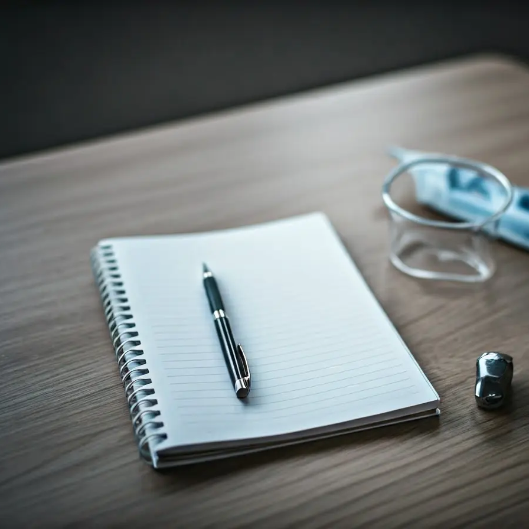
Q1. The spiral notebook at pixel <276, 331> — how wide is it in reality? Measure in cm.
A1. About 16.2 centimetres.

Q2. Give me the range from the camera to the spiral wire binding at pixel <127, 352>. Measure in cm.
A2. About 84.0 centimetres.

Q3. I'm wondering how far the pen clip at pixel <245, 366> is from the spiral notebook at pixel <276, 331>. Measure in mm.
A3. About 55 millimetres.

